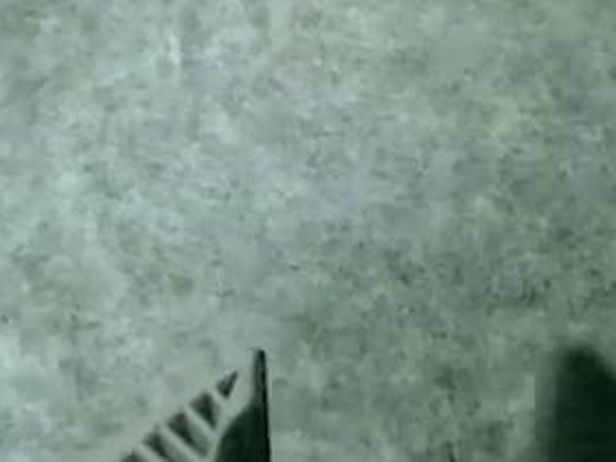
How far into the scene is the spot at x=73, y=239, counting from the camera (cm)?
13.4 cm
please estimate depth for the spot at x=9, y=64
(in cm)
13.3 cm
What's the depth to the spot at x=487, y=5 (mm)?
136 mm
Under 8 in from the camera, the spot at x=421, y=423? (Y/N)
Y
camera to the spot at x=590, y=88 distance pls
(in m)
0.137 m
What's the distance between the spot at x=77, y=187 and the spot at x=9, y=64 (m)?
0.018 m
